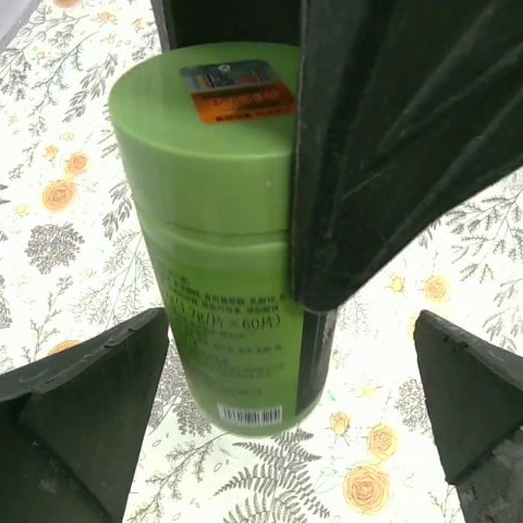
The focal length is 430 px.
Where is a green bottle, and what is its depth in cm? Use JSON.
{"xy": [203, 113], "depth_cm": 7.2}
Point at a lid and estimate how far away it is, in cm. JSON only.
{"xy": [206, 153], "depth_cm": 6.4}
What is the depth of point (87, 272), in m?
0.432
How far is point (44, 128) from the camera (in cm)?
48.9
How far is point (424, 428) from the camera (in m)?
0.369
